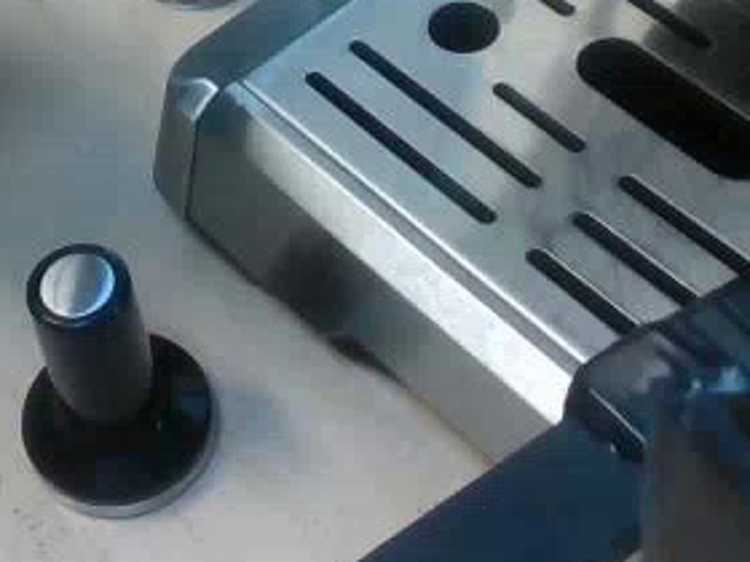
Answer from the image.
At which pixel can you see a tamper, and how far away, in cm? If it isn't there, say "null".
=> (116, 386), 39.9 centimetres
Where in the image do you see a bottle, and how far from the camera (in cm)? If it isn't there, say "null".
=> null
